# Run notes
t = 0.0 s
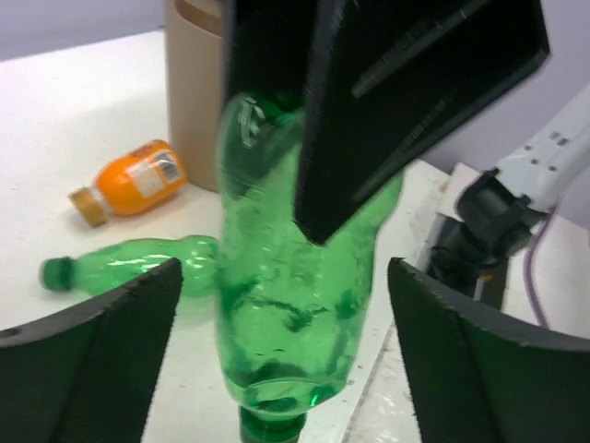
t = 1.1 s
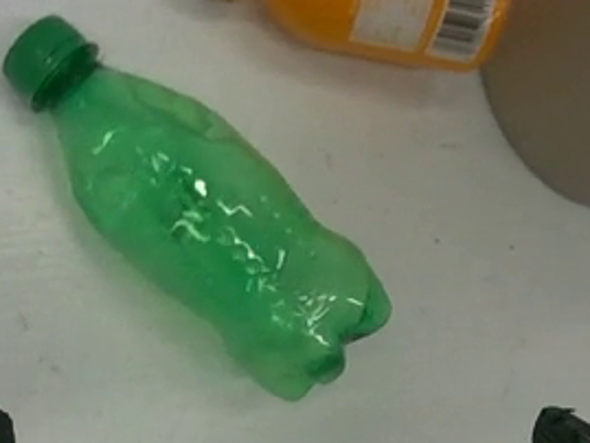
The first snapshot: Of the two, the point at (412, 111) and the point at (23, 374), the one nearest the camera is the point at (23, 374).
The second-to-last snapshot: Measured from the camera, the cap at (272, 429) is 155 millimetres away.
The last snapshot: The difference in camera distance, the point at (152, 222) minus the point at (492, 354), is -95 millimetres.
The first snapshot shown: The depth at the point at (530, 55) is 91 millimetres.
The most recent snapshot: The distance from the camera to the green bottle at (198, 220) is 298 millimetres.
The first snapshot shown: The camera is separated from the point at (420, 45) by 87 millimetres.
